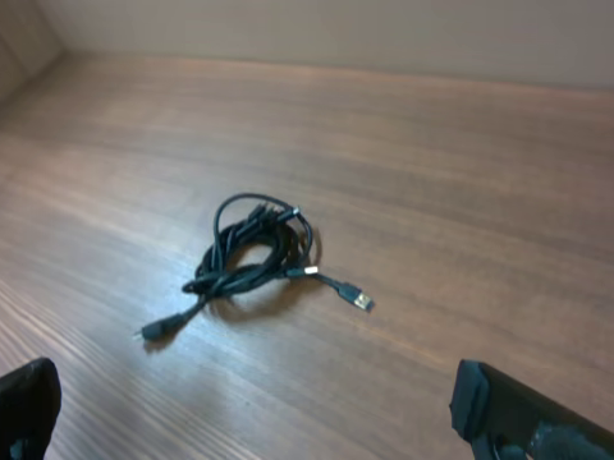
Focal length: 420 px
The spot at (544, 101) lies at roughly 510 mm from the camera.
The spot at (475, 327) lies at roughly 366 mm from the camera.
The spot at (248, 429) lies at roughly 344 mm from the camera.
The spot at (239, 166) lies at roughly 545 mm from the camera.
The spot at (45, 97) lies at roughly 791 mm from the camera.
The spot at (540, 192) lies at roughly 437 mm from the camera.
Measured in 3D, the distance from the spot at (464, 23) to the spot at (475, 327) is 363 mm.
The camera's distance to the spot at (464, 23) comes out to 512 mm.
